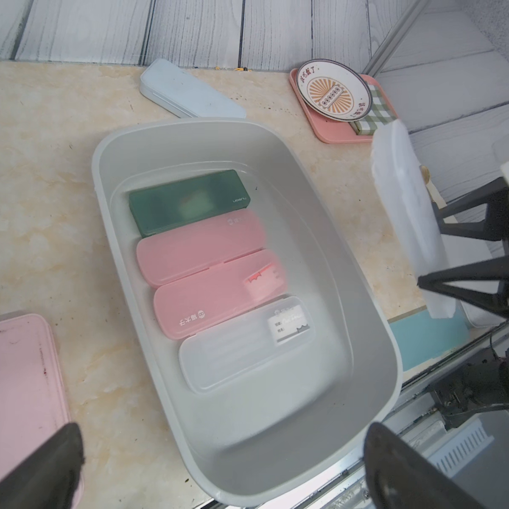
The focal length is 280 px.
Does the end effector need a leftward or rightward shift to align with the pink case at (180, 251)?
Left
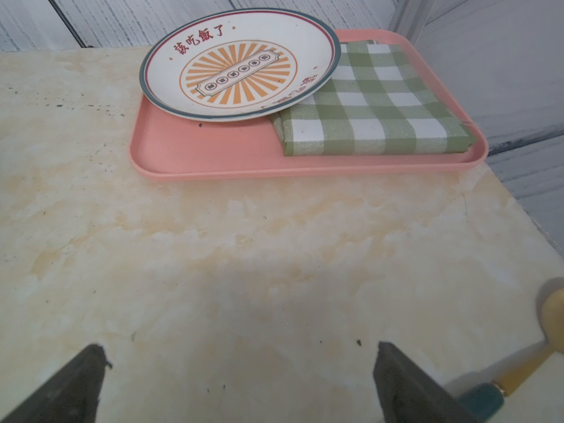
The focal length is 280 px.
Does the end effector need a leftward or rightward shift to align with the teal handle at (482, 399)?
Right
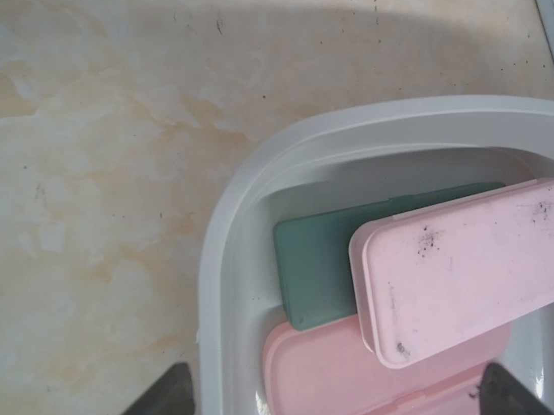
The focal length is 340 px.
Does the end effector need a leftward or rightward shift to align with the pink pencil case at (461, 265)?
Right
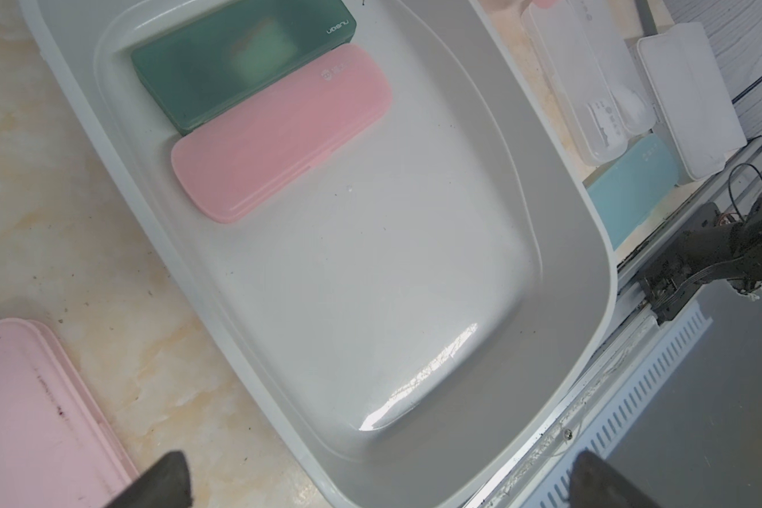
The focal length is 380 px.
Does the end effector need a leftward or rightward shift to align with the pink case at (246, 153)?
Left
